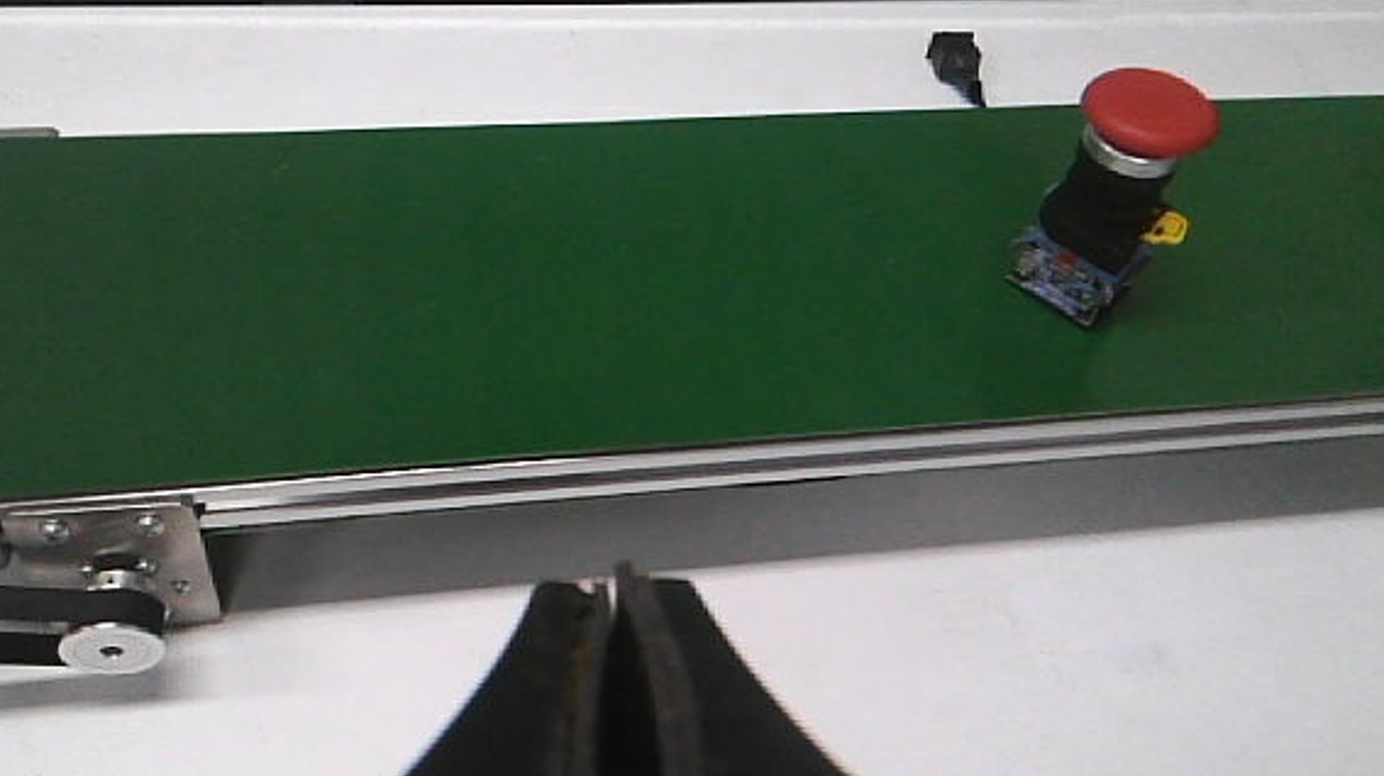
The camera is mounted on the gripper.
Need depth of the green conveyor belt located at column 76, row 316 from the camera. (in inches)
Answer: 14.3 inches
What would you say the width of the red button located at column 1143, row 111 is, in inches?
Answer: 1.5 inches
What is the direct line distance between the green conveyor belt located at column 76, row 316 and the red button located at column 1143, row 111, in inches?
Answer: 12.7 inches
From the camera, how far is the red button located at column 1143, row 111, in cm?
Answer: 35.2 centimeters
